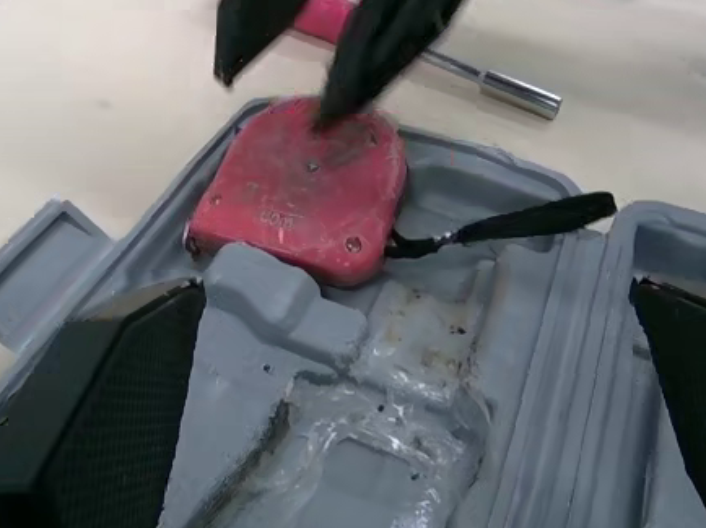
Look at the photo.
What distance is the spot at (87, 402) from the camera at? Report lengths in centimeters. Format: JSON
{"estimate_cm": 6.4}
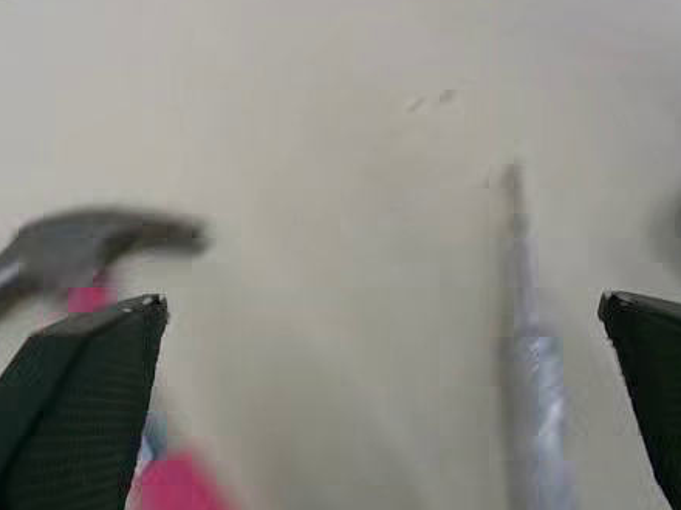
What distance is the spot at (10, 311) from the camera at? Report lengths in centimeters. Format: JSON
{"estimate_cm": 18.0}
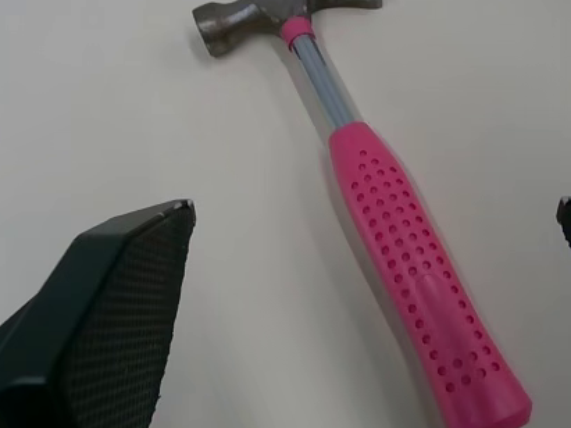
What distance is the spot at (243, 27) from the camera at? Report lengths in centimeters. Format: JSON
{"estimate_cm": 21.7}
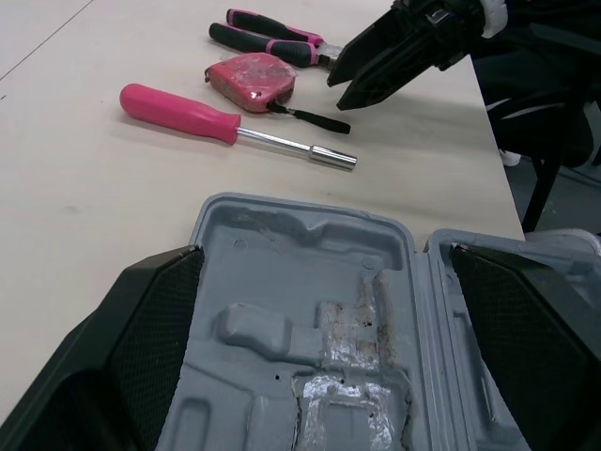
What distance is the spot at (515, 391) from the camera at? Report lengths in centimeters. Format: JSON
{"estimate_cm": 7.3}
